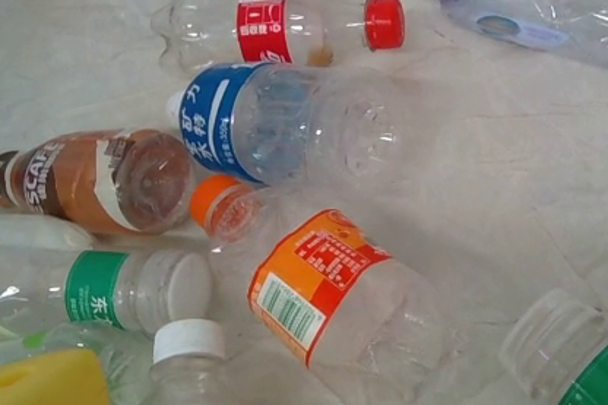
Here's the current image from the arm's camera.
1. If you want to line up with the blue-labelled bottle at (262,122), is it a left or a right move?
left
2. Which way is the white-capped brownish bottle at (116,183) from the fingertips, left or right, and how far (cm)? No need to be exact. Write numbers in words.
thirteen centimetres left
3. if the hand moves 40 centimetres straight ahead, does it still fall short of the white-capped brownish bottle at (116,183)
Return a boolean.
false
